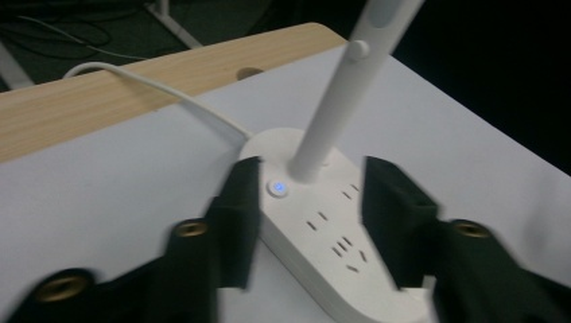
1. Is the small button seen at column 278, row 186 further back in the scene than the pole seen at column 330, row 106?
yes
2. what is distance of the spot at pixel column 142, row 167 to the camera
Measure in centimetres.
Somewhere near 22.9cm.
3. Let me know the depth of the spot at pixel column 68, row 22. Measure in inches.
Estimated at 55.9in.
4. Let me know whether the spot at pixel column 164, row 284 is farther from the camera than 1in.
yes
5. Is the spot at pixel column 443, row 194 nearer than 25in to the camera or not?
yes
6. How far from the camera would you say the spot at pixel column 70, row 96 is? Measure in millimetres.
I'd estimate 277mm.
